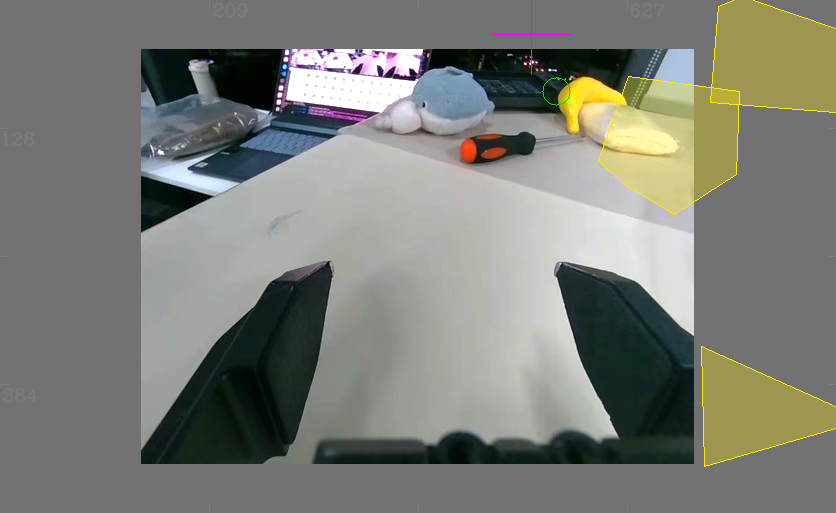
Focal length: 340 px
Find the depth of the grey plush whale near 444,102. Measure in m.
About 0.390 m.
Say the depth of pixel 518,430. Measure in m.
About 0.126 m.
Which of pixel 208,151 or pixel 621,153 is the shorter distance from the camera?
Pixel 621,153.
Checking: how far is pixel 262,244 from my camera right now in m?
About 0.218 m.
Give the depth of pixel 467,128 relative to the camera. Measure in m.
About 0.388 m.
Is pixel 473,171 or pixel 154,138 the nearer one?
Pixel 473,171.
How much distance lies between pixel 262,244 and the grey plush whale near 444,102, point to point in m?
About 0.275 m.
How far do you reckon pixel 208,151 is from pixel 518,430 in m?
About 0.684 m.
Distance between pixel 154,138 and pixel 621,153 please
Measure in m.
About 0.703 m.
